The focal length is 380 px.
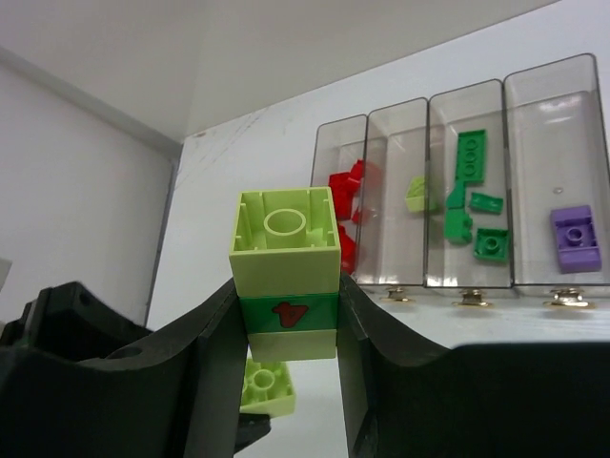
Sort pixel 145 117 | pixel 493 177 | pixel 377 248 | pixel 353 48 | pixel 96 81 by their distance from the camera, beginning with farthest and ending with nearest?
1. pixel 145 117
2. pixel 96 81
3. pixel 353 48
4. pixel 377 248
5. pixel 493 177

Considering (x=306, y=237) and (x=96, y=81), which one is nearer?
(x=306, y=237)

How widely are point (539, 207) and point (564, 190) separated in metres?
0.028

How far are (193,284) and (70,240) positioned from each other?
0.837ft

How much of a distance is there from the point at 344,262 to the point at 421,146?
7.22 inches

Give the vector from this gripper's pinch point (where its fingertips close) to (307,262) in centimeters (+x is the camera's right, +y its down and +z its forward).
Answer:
(0.5, -1.0, -3.6)

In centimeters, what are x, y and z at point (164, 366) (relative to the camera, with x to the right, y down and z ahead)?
(-2.3, 2.2, 6.1)

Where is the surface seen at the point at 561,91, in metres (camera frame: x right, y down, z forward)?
(0.282, -0.156, 0.412)

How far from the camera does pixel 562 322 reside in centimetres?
35.3

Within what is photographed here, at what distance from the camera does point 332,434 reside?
44.8 centimetres

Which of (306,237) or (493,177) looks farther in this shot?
(493,177)

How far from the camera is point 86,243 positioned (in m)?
0.725

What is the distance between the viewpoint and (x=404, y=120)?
501 mm

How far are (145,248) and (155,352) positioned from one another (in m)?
0.821

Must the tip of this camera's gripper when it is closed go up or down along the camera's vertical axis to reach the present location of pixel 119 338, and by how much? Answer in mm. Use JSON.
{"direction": "down", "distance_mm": 36}

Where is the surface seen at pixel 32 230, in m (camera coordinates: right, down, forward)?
(-0.480, -0.002, 0.651)

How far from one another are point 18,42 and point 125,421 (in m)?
0.766

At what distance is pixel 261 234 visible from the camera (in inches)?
5.24

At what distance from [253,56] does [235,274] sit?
54.6cm

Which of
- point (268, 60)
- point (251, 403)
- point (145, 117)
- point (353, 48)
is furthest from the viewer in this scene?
point (145, 117)

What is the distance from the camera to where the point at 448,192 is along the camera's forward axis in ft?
1.474

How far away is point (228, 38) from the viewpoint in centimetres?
54.4

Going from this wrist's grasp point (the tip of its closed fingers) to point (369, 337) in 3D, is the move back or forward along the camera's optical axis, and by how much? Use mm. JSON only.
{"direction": "back", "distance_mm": 67}

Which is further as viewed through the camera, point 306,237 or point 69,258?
point 69,258

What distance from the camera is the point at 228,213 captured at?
0.676 metres

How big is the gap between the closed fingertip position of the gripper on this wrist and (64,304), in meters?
0.114

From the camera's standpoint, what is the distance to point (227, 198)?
689 mm
